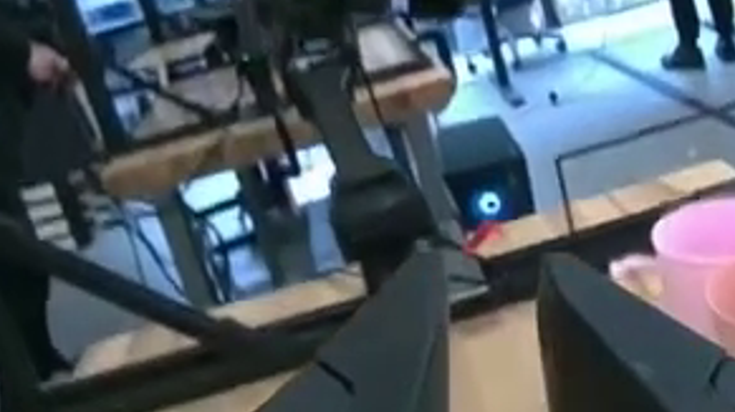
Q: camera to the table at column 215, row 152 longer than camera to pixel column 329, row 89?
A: Yes
